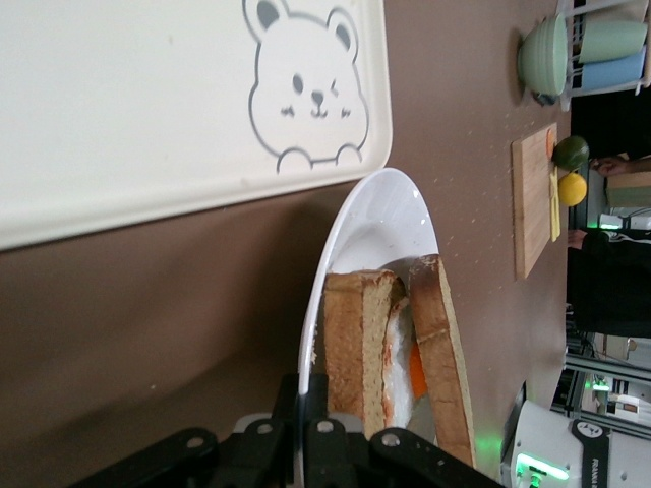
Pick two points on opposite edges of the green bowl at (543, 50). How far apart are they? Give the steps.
True span ≈ 8.2 cm
Edge pixels: (518, 54), (567, 54)
Span in the image = 567 - 518 = 49 px
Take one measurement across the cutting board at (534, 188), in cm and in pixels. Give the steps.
True span ≈ 23.8 cm
Edge pixels: (534, 133), (534, 264)
Span in the image = 264 - 133 = 131 px
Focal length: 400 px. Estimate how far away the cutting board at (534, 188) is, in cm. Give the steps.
Distance = focal length × true span / span in the image = 400 × 23.8 / 131 = 72.7 cm
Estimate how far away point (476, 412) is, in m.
0.532
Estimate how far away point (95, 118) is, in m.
0.144
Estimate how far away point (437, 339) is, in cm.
21.5
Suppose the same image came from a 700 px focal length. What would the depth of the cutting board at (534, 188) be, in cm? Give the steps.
Distance = focal length × true span / span in the image = 700 × 23.8 / 131 = 127.2 cm
